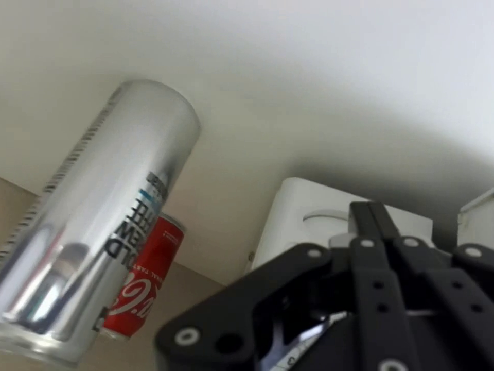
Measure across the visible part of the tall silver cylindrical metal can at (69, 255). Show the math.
Physical size ≈ 15.0 cm
Edge pixels: (8, 351), (176, 91)
Apparent size = √((176 - 8)² + (351 - 91)²) = 310 px
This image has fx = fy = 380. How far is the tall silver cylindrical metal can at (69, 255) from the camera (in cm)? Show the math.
Distance from the camera = focal length × physical size / apparent size = 380 × 15.0 / 310 = 18.4 cm
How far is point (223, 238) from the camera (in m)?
0.399
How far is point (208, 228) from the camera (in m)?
0.390
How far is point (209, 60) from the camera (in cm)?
20.1
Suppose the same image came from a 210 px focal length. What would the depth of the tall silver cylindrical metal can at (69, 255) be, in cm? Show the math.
Distance from the camera = focal length × physical size / apparent size = 210 × 15.0 / 310 = 10.2 cm
